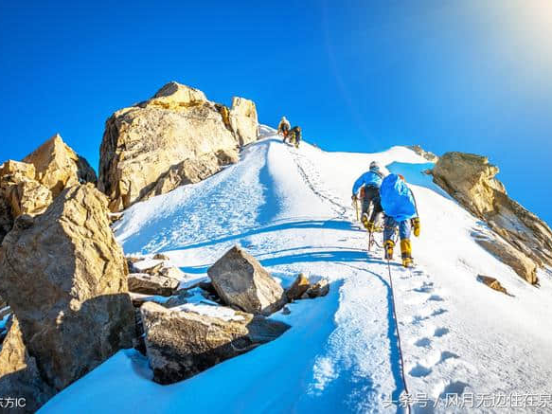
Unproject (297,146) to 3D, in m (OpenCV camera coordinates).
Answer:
(2.23, -6.22, 27.97)

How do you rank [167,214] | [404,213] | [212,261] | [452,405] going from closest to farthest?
1. [452,405]
2. [404,213]
3. [212,261]
4. [167,214]

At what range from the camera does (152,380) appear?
11.3 ft

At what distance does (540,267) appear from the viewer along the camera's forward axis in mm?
14073

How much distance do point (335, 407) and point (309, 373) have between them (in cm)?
50

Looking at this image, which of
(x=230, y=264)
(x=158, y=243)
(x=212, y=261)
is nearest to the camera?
(x=230, y=264)

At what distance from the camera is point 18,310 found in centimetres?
484

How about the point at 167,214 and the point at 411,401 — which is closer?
the point at 411,401

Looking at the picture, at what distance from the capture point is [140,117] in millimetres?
26286

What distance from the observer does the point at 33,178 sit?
22275 mm

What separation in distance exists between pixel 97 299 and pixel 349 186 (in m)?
14.9

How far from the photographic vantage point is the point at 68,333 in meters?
4.42

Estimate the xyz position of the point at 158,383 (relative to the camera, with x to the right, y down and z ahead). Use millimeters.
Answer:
(-1456, 2183, 3383)

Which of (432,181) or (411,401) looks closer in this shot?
(411,401)

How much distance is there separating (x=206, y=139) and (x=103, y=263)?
26.5 meters

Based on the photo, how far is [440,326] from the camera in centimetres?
339

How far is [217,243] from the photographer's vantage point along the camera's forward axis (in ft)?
36.1

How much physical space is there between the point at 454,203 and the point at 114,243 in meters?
22.6

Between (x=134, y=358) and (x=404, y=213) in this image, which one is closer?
(x=134, y=358)

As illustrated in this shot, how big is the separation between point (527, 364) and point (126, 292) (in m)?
5.89

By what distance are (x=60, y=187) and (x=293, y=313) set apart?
26.8 m

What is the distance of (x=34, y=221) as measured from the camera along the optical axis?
5.64m

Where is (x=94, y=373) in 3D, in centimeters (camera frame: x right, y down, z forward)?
(-264, 242, 396)
